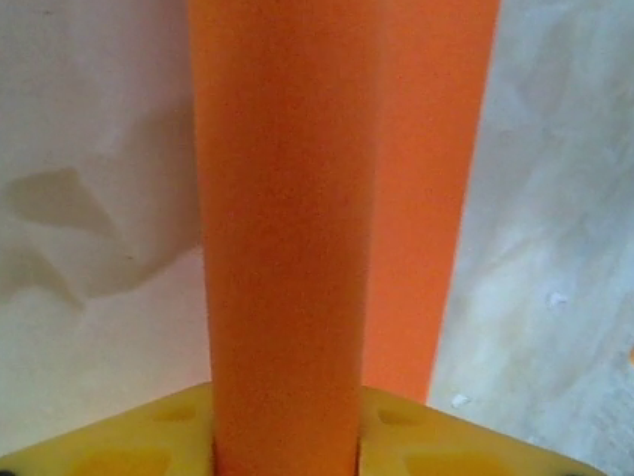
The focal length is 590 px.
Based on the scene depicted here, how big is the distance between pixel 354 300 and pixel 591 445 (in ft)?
1.005

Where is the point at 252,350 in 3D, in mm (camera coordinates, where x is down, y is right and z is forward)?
(12, -7, 62)

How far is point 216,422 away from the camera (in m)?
0.071

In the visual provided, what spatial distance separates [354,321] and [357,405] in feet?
0.042

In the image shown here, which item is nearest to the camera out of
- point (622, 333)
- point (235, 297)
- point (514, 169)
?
point (235, 297)

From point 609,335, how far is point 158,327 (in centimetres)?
23.3

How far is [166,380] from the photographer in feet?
0.319

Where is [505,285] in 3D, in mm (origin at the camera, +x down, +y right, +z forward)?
(13, 54, 174)

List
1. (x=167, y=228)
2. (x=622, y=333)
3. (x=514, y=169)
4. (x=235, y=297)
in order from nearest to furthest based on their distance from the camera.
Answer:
(x=235, y=297) < (x=167, y=228) < (x=514, y=169) < (x=622, y=333)

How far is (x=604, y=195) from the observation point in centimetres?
20.1

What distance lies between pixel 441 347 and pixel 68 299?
0.108 metres

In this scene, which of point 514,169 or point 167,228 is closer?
point 167,228

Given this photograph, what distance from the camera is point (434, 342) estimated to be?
0.153m

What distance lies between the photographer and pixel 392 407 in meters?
0.084

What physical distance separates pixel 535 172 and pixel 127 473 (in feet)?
0.421

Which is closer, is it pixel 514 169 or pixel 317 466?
pixel 317 466

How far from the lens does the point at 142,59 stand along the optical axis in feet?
0.239

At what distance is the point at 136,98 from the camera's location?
2.93 inches

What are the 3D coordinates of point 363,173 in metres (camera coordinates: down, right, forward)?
(-0.006, 0.005, 0.059)

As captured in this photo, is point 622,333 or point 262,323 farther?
point 622,333

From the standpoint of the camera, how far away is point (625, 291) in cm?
26.1

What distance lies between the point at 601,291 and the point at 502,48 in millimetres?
145

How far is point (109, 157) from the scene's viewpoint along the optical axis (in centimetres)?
7.5
